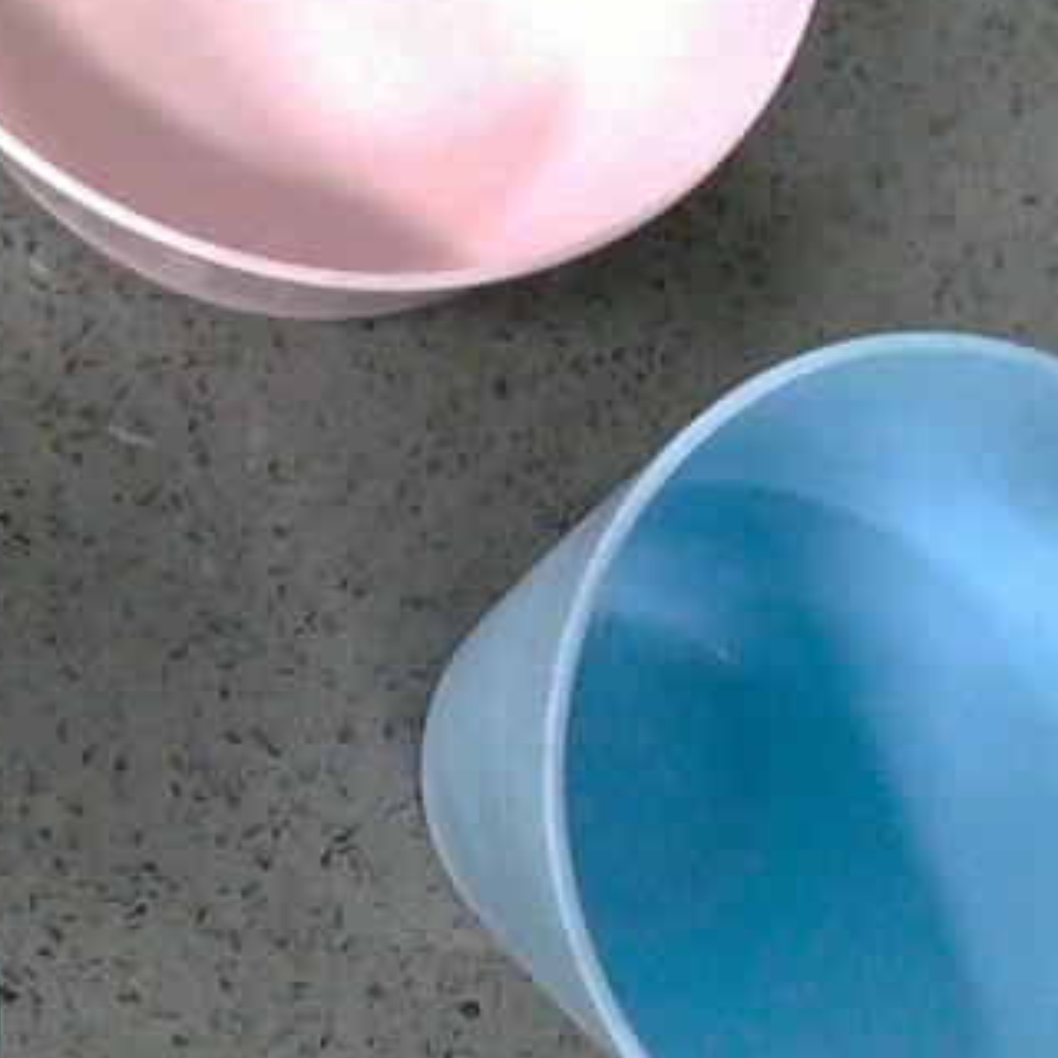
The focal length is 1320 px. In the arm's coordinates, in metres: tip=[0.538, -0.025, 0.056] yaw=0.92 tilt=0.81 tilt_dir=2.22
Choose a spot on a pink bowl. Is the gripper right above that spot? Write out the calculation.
Pink bowl: pixel (332, 54)
Where the gripper would land: (530, 975)
Offset right in the image ≈ -0.008 m
Offset up in the image ≈ 0.127 m
Image right, in the arm's axes = (cos(yaw), sin(yaw)) = (cos(0.92), sin(0.92)) = (0.606, 0.796)
Image up, in the arm's axes = (-sin(yaw), cos(yaw)) = (-0.796, 0.606)
Move = offset right * image right + offset up * image up = -0.008 * (0.606, 0.796) + 0.127 * (-0.796, 0.606) = (-0.106, 0.071) m
New position = tip + move = (0.538, -0.025) + (-0.106, 0.071) = (0.432, 0.046) m
Length of the move = sqrt((-0.106)^2 + 0.071^2) = 0.128 m
Lined up (within 0.02 m)? 0.128 >= 0.02, so no
